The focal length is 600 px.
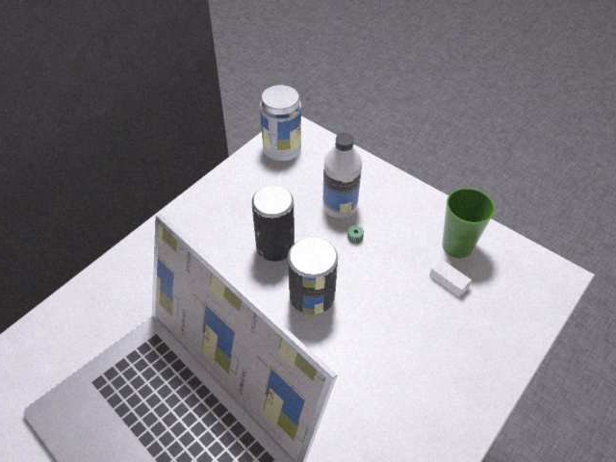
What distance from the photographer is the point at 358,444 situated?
0.817 metres

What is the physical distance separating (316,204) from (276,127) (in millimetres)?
157

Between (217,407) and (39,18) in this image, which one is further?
(39,18)

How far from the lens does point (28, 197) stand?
1120mm

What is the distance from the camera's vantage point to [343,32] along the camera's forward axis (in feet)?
8.660

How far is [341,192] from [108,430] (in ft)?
1.671

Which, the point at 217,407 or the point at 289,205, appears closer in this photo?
the point at 217,407

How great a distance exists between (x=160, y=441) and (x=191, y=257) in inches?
9.95

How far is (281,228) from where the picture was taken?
0.942m

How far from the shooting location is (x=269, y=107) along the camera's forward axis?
1063 millimetres

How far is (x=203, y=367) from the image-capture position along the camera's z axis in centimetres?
87.2

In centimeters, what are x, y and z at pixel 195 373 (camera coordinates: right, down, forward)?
(-16.1, 20.6, 86.9)

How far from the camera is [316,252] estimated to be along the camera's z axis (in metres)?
0.885

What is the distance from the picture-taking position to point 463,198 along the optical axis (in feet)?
3.245

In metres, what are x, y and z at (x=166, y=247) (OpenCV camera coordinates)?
(-0.190, 0.023, 0.813)

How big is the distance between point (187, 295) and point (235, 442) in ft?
0.681

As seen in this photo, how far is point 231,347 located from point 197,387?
0.109m

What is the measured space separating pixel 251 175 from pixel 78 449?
554 millimetres

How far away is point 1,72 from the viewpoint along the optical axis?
3.129 feet

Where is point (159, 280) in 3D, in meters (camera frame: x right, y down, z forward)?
(-0.213, 0.071, 0.867)
